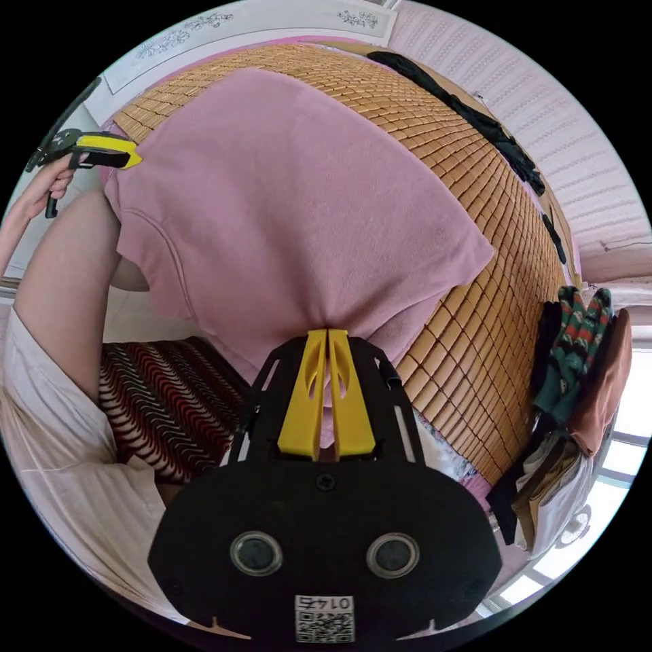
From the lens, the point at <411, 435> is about 6.1 cm away.
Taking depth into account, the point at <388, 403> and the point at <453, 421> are 24.2 cm apart.
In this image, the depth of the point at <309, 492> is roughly 4.1 cm.
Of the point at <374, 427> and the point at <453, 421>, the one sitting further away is the point at <453, 421>.
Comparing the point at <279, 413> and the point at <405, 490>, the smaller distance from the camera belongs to the point at <405, 490>.
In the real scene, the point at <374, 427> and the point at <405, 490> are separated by 2.6 cm, point to point.
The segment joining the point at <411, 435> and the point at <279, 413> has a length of 5.1 cm.
